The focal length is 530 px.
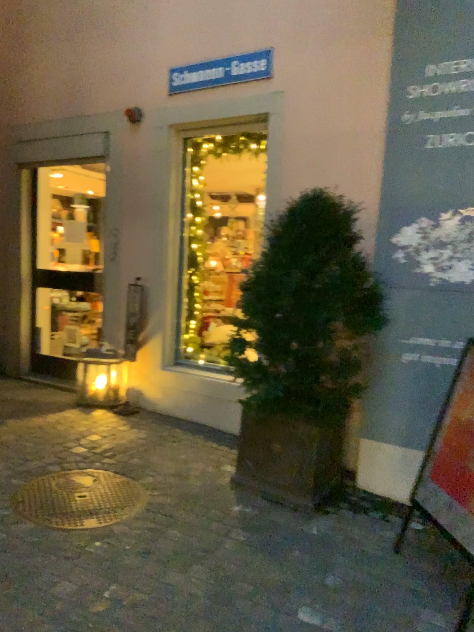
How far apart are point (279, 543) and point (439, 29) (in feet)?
9.99

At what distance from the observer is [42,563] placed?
2.24 meters

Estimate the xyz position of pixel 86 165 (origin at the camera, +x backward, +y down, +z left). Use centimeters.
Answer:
(-469, -128, 133)

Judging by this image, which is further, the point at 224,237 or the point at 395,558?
the point at 224,237

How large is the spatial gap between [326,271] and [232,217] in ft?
5.41

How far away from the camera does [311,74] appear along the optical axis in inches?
145

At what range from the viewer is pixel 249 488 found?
124 inches

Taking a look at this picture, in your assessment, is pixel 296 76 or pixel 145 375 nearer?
pixel 296 76

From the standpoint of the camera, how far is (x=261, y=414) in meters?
3.05

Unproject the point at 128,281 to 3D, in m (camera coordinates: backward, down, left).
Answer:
(-4.62, -0.24, 0.94)

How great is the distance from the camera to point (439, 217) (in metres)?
3.15

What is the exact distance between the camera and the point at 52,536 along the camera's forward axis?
2.44 meters

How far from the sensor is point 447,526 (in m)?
2.46

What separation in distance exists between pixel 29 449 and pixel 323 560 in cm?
199

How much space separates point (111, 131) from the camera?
4637mm

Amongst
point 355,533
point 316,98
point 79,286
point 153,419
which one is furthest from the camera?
point 79,286

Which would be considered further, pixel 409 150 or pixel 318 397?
pixel 409 150

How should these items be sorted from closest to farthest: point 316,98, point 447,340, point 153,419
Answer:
point 447,340
point 316,98
point 153,419

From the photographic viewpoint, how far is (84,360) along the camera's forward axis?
15.5 ft

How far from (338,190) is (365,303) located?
3.26ft

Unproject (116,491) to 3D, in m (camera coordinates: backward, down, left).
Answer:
(-2.94, 1.02, 0.67)

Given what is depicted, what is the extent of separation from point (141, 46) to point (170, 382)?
112 inches

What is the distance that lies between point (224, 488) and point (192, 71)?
318cm
